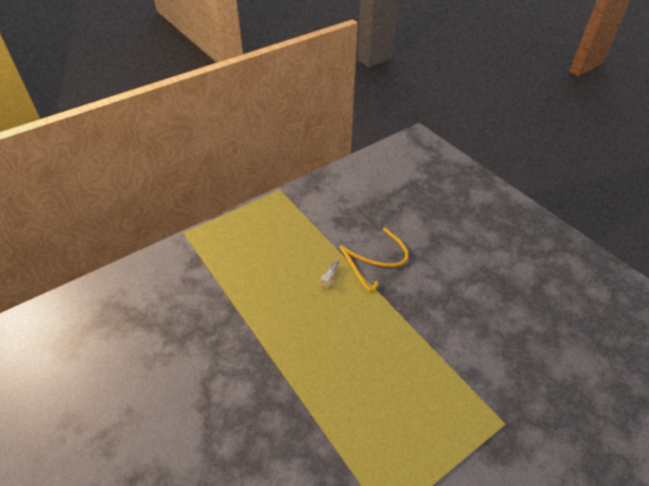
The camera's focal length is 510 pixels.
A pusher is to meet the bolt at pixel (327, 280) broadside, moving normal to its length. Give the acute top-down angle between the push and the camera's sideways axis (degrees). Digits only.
23
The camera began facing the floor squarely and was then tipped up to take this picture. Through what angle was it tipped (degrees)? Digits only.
42
